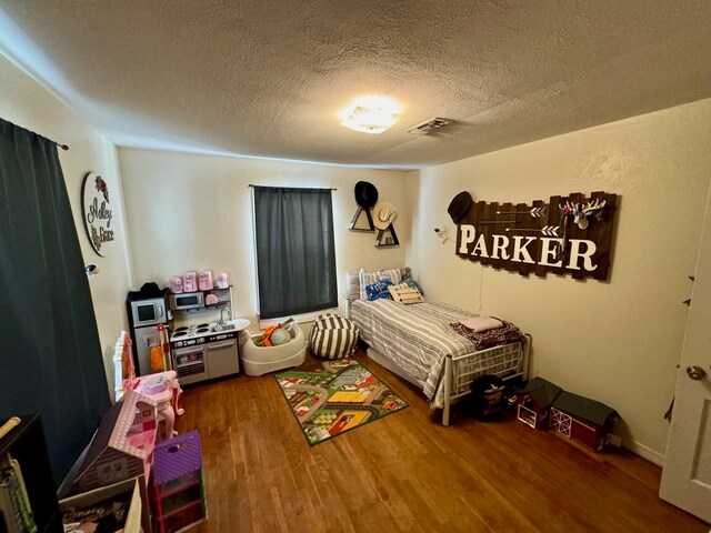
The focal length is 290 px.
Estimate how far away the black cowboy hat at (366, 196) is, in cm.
386.1
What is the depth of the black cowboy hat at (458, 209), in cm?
323.9
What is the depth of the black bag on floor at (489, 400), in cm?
239.6
